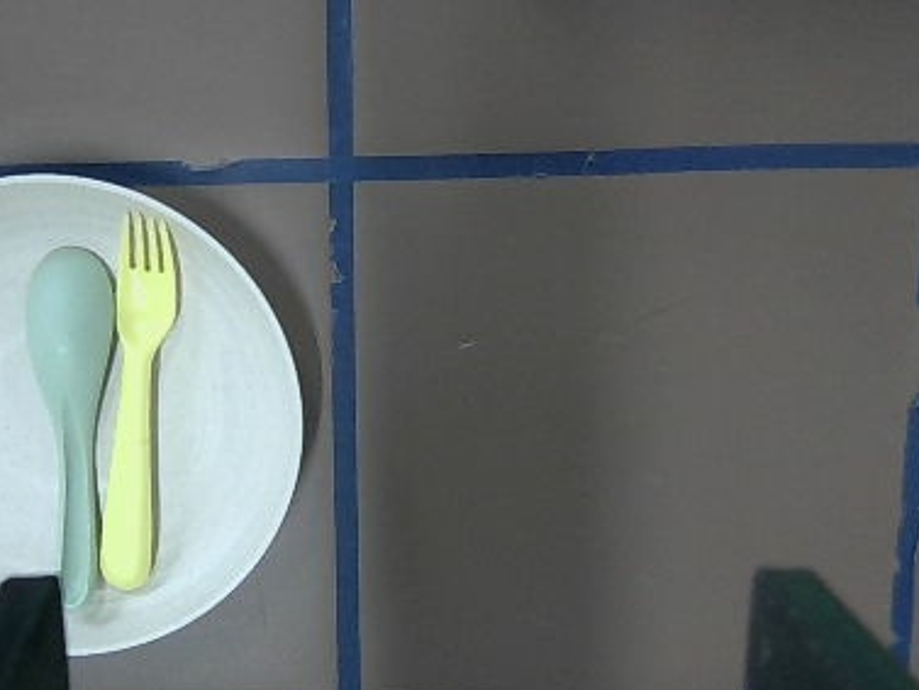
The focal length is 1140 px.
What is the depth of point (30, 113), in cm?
45.8
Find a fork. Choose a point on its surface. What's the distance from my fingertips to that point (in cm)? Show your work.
Where the fingertips would meet: pixel (404, 604), depth ≈ 15.9 cm
Fork: pixel (147, 257), depth ≈ 45.9 cm
Ahead = object depth − fingertip depth = 45.9 − 15.9 = 30.0 cm
Right of the fingertips ≈ -8.2 cm
Down from the fingertips ≈ -6.7 cm
Straight-line distance = √(ahead² + right² + down²) = √(30.0² + (-8.2)² + (-6.7)²) = 31.8 cm
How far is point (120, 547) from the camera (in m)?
0.475
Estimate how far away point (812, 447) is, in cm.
47.7
